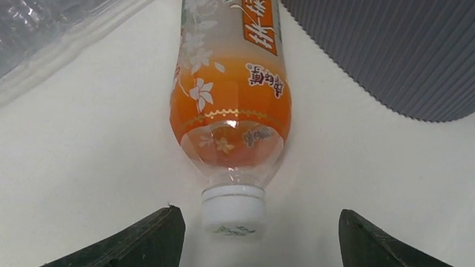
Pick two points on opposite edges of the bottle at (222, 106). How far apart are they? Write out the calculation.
Real size ≈ 5.9 cm
Edge pixels: (171, 106), (290, 106)
Size in the image = 290 - 171 = 119 px
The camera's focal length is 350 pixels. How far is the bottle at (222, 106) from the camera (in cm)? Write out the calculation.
Depth = focal length × real size / size in the image = 350 × 5.9 / 119 = 17.4 cm
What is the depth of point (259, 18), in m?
0.19
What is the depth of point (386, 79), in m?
0.22
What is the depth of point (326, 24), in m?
0.24
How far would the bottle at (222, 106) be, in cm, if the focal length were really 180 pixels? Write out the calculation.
Depth = focal length × real size / size in the image = 180 × 5.9 / 119 = 8.9 cm
